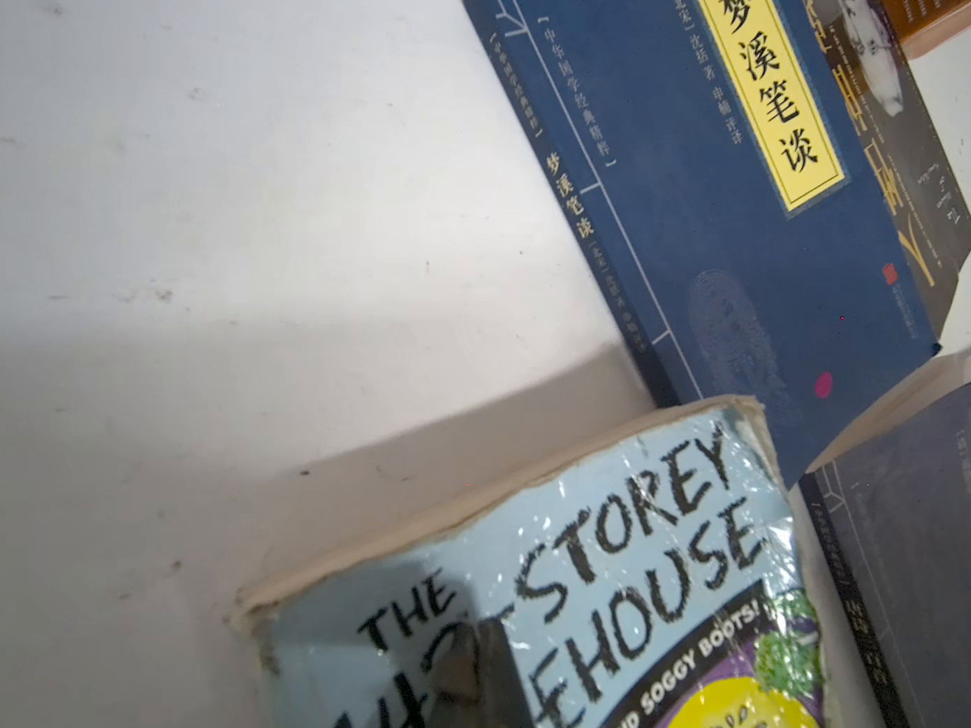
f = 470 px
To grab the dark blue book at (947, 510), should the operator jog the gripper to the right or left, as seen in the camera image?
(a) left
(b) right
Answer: b
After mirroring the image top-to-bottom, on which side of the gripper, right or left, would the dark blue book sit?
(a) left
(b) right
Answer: b
